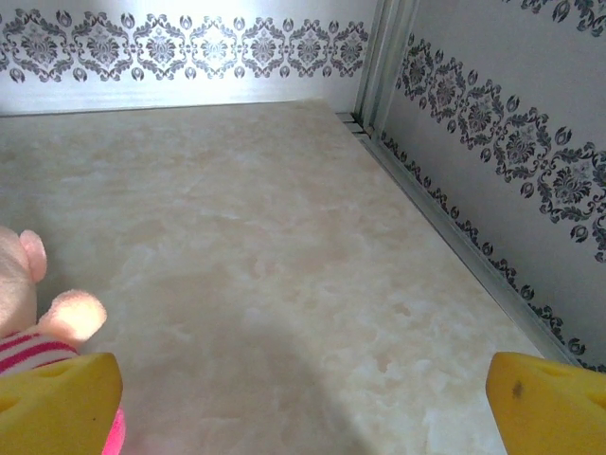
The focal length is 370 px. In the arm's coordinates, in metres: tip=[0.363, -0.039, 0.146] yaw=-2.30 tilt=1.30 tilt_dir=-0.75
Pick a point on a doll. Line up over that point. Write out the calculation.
Doll: at (28, 314)
Where the gripper would land: below the picture
Gap right in the picture ≈ -0.134 m
Gap up in the picture ≈ 0.067 m
Picture right, in the arm's axes = (cos(yaw), sin(yaw)) = (cos(-2.30), sin(-2.30)) = (-0.666, -0.746)
Picture up, in the arm's axes = (-sin(yaw), cos(yaw)) = (0.746, -0.666)
Move = gap right × picture right + gap up × picture up = -0.134 × (-0.666, -0.746) + 0.067 × (0.746, -0.666) = (0.139, 0.055) m
Target = tip + move = (0.363, -0.039) + (0.139, 0.055) = (0.502, 0.016) m
Length of the move = √(0.139² + 0.055²) = 0.149 m
Lined up already (within 0.02 m)? 0.149 ≥ 0.02, so no
